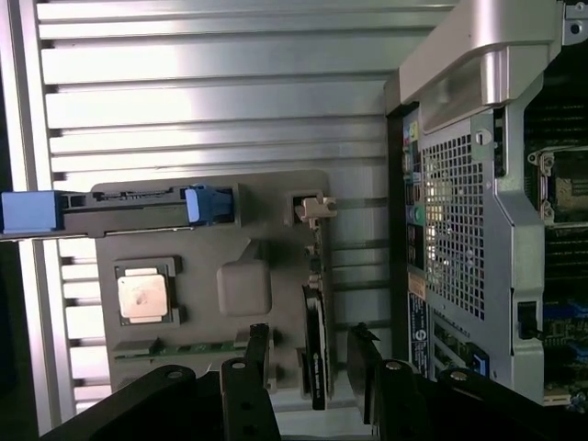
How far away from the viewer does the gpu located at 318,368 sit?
Approximately 273 mm.

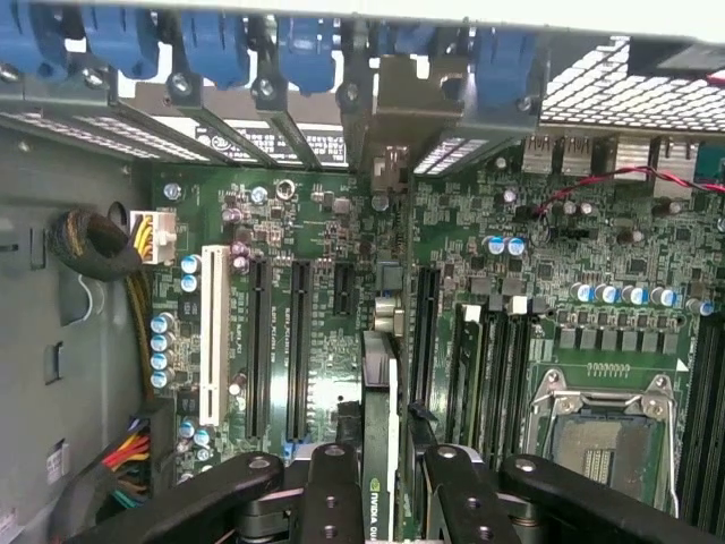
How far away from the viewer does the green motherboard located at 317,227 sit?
Approximately 217 mm.

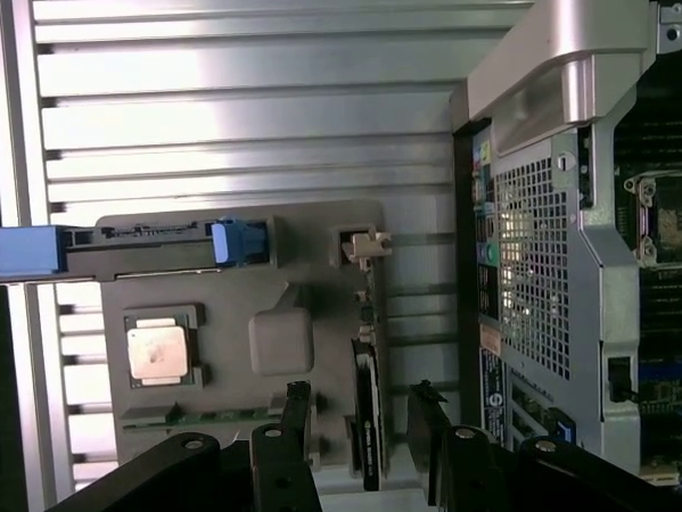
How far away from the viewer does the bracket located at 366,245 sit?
Approximately 225 mm.

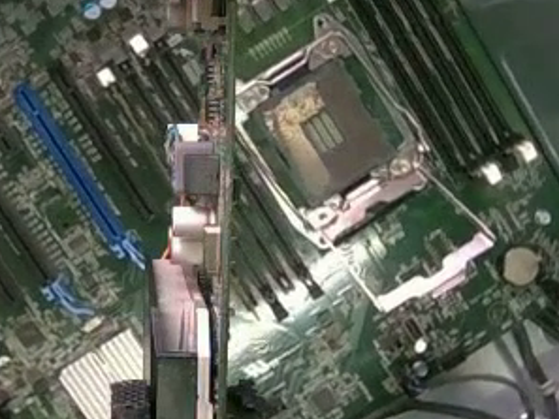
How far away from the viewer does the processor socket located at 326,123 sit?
Approximately 381 mm.

